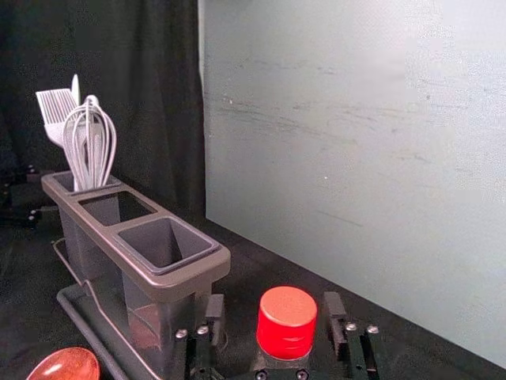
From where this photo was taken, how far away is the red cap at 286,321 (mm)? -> 146
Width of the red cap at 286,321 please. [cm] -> 2.9
